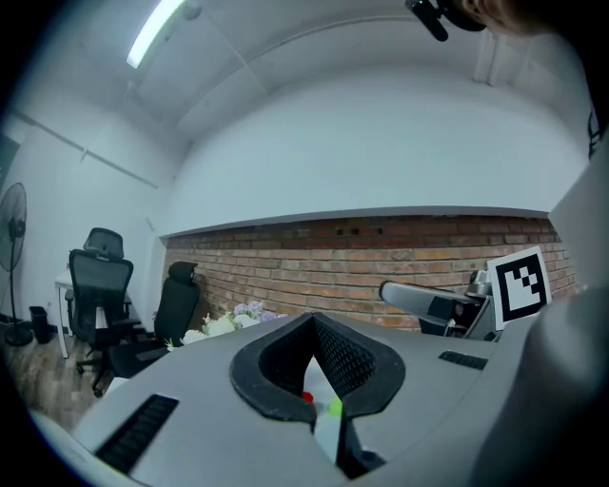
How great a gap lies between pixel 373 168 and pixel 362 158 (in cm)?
8.5

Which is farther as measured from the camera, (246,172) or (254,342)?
(246,172)

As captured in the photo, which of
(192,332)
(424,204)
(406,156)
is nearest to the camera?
(192,332)

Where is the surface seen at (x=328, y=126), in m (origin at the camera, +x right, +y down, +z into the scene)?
(0.114, -0.696, 0.728)

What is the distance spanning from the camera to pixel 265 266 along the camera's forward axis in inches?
32.48

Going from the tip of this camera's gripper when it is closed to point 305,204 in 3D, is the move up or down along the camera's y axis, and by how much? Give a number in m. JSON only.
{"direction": "up", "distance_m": 0.228}

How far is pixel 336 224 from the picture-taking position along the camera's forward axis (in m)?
0.727

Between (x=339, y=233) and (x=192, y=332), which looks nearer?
(x=192, y=332)

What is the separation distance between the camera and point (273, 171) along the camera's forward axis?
2.593 ft

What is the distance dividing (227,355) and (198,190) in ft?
5.253

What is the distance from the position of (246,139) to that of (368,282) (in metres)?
1.408

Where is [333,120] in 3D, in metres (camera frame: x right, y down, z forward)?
(0.146, -0.757, 0.729)

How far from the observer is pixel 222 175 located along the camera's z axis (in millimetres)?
1022

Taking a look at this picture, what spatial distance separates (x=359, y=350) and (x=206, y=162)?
192.4 cm

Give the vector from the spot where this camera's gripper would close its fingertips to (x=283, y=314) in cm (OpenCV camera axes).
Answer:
(-15.0, 32.9, 60.6)

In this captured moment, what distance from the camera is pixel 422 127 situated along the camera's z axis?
51.4cm

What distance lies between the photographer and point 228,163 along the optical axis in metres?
1.035

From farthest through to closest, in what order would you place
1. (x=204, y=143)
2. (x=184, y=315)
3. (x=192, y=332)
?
(x=204, y=143) > (x=184, y=315) > (x=192, y=332)

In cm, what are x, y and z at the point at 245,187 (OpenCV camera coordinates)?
(-40.8, -35.2, 84.9)

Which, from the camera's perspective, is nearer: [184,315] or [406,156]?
[406,156]

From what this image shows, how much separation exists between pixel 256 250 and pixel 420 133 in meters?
1.134

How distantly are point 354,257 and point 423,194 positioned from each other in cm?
40.2

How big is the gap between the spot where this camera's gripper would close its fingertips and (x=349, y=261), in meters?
0.582

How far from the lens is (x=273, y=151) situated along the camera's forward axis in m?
0.843

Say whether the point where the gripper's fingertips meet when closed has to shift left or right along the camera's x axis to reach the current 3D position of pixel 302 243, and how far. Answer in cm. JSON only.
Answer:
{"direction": "left", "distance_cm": 4.9}

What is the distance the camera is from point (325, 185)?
0.638 metres

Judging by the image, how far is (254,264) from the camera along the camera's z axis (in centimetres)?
85.9
